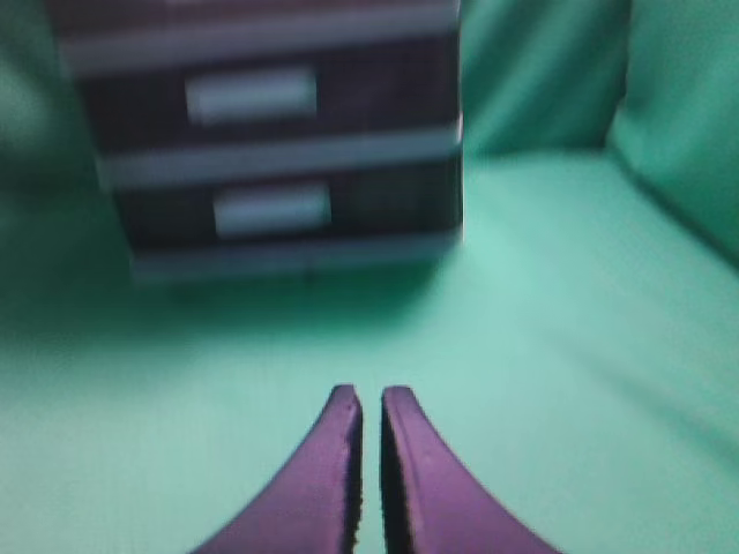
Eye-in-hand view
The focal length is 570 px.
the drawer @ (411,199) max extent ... 31.6 cm
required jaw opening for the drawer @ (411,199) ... 6.1 cm
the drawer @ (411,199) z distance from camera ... 49.6 cm
